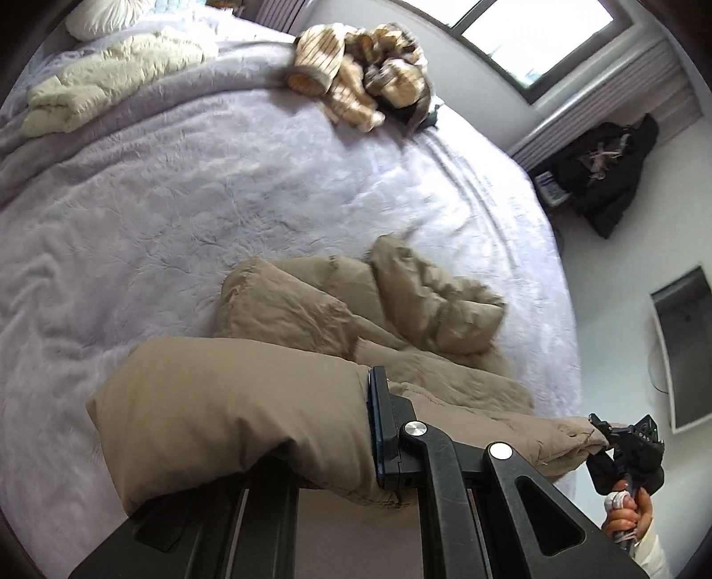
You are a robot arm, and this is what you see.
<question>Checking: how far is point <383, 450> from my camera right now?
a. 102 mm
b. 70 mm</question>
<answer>b. 70 mm</answer>
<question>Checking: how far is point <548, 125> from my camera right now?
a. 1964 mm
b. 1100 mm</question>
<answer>b. 1100 mm</answer>
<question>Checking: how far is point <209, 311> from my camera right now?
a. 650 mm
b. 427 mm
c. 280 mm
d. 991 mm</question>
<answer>c. 280 mm</answer>
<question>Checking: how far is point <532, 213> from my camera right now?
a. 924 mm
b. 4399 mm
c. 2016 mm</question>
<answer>a. 924 mm</answer>
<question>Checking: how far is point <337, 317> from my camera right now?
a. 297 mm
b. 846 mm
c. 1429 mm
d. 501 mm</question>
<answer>a. 297 mm</answer>
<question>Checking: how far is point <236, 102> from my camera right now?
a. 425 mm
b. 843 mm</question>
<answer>a. 425 mm</answer>
